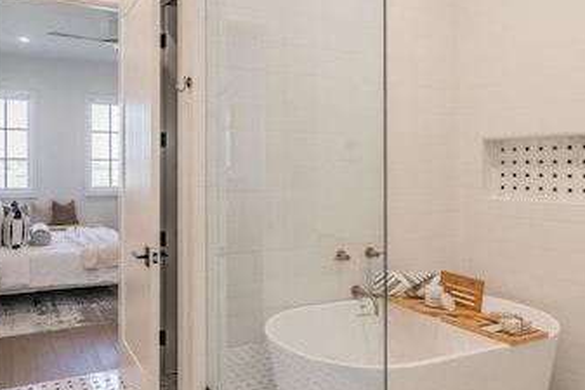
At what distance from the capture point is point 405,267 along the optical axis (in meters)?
3.00

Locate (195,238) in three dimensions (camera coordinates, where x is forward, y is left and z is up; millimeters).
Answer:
(2168, 454, -194)

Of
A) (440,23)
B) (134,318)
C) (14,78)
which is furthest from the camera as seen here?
(14,78)

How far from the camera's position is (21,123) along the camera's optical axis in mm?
5925

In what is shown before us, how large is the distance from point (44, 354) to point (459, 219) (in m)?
2.86

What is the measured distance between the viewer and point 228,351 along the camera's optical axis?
215cm

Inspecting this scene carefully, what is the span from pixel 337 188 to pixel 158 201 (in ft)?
3.13

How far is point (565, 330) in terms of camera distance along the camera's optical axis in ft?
8.80

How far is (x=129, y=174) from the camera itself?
2660 mm

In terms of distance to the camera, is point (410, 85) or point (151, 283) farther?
point (410, 85)

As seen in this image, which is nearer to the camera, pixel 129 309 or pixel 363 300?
pixel 363 300

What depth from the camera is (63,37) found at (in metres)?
5.06

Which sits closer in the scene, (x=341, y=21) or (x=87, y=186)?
(x=341, y=21)

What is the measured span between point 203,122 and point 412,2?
1598 millimetres

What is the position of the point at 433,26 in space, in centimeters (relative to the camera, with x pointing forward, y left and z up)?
(305, -84, 104)

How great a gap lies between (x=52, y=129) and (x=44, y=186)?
78 centimetres

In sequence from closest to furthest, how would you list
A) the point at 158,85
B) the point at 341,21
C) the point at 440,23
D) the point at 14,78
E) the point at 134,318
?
the point at 341,21 → the point at 158,85 → the point at 134,318 → the point at 440,23 → the point at 14,78

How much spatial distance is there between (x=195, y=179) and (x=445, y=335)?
1.46m

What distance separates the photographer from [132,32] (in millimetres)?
2490

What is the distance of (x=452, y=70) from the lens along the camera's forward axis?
10.3 ft

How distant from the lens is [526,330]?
90.5 inches

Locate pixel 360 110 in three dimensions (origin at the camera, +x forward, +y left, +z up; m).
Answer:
(1.58, -0.21, 0.28)

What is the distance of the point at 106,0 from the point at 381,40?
1.93m
